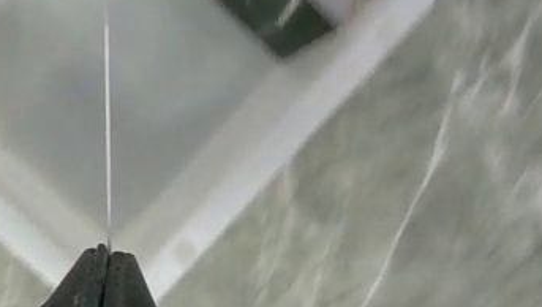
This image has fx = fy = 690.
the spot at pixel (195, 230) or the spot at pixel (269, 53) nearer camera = The spot at pixel (195, 230)
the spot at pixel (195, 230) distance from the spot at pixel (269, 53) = 4.0 inches
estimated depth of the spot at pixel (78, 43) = 10.6 inches
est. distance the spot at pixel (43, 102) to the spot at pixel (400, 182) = 6.0 inches
